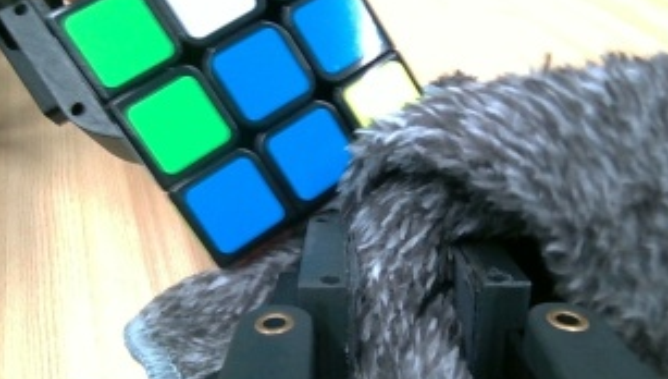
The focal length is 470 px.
Which lies at the greater depth: the cloth located at (588, 201) or pixel (66, 179)?
A. the cloth located at (588, 201) B. pixel (66, 179)
Answer: B. pixel (66, 179)
So how far away from us is pixel (436, 208) in this picture?
A. 82mm B. 45mm
Answer: A. 82mm
I'd like the distance from the camera to pixel (666, 9).
A. 317mm B. 144mm
Answer: A. 317mm
Judging from the image, how far is pixel (347, 79) from the cloth located at (588, 201)?
A. 74mm B. 17mm C. 35mm D. 8mm
Answer: A. 74mm
I want to know how far pixel (481, 319) is from the camera.
A. 70mm B. 99mm
Answer: A. 70mm
the depth at pixel (338, 51)?
A. 129mm B. 577mm C. 273mm
Answer: A. 129mm
